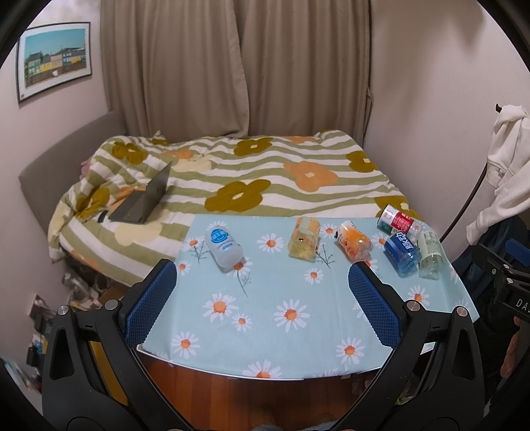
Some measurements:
[request] Pulled directly away from the camera, would the laptop lead the way ahead of the white bottle near (227, 252)?
[reply] Yes
[request] To tow the white bottle near (227, 252) over to the laptop, which way should the robot drag it, right or left?
[reply] Left
[request] On a centred gripper, which side is a bumper pad against the laptop least needed, right or left?
[reply] Right
